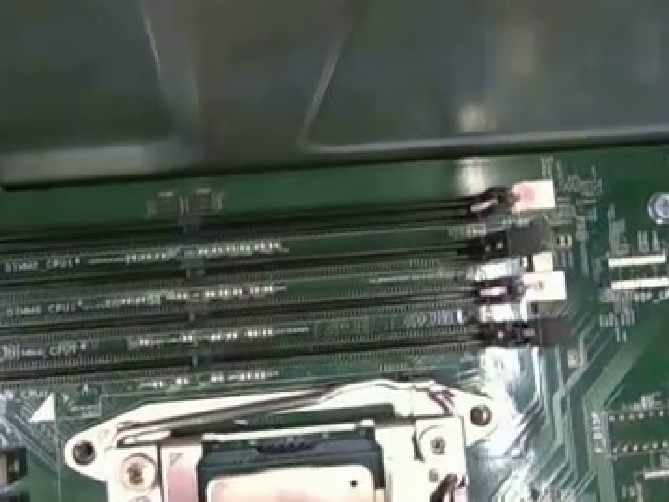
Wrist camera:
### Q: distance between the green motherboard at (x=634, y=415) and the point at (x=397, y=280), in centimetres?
My estimate is 7 cm.

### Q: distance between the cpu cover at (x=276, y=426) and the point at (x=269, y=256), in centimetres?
My estimate is 4 cm.

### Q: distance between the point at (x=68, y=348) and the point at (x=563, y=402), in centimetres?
My estimate is 12 cm.

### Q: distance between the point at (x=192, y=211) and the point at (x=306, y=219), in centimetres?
My estimate is 3 cm.

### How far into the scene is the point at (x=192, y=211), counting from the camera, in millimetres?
Somewhere near 175 mm.

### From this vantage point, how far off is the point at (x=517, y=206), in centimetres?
Looks like 17 cm.

